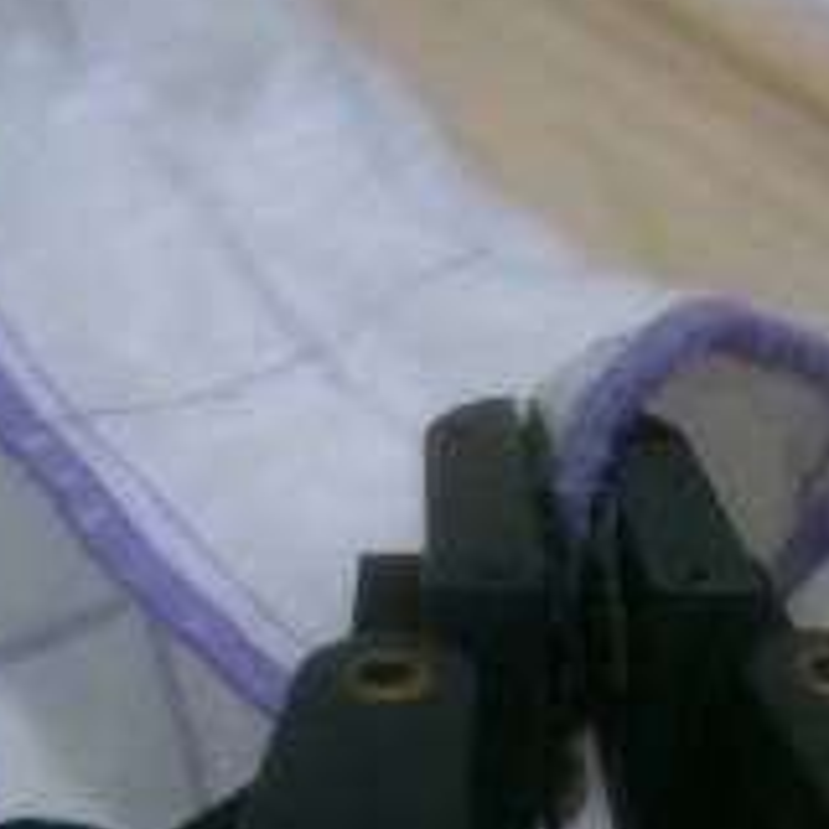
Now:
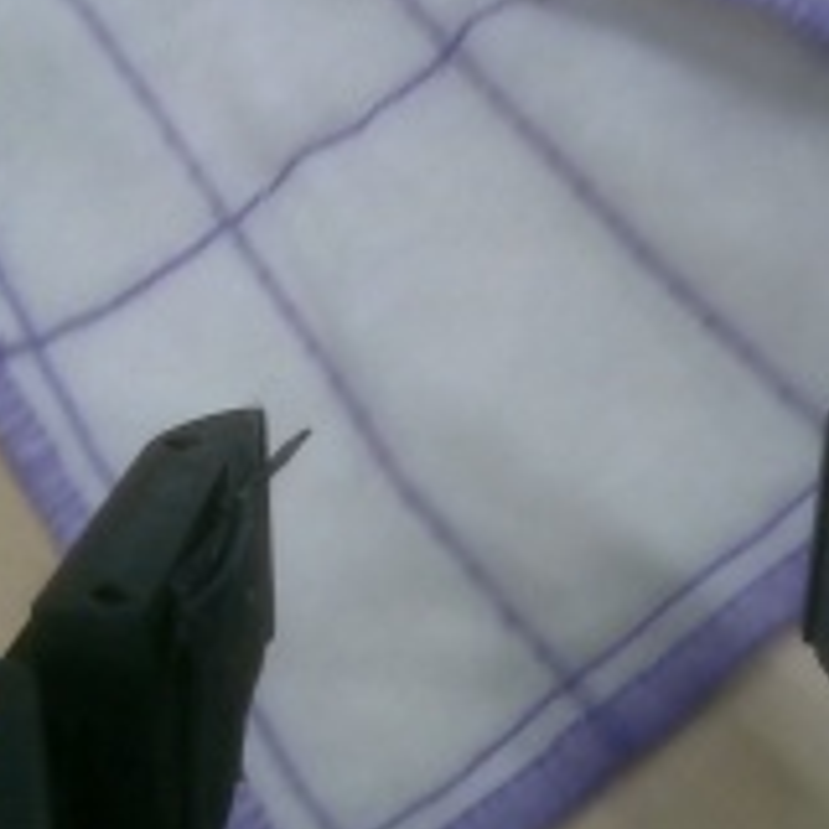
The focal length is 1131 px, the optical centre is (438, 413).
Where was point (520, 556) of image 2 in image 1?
out of view
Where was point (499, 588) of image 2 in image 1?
out of view
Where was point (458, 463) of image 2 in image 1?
out of view
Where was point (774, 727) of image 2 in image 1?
out of view
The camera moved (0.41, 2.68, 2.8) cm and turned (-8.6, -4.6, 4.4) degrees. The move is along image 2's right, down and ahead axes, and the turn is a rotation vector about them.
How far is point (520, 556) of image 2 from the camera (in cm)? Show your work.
In image 1: out of view, so can't triangulate
Estimated depth ≈ 14.1 cm
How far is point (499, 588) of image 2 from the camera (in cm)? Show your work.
In image 1: out of view, so can't triangulate
Estimated depth ≈ 13.9 cm
